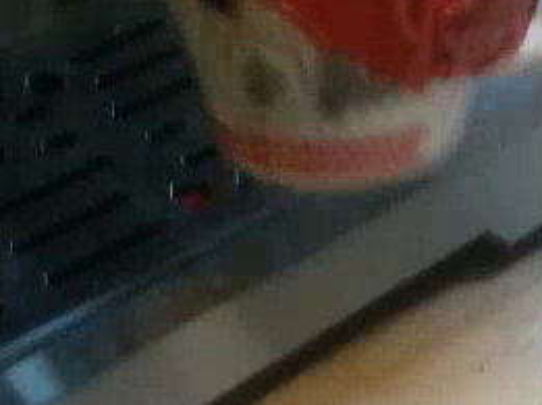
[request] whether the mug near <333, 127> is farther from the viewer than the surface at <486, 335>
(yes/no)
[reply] No
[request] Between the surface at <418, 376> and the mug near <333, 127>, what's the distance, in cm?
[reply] ~14.6 cm
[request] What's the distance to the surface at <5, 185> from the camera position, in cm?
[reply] ~32.2 cm
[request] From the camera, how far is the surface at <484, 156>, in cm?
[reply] ~35.0 cm
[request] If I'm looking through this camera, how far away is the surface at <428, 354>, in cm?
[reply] ~35.6 cm
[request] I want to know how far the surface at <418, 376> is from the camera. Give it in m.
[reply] ~0.349 m
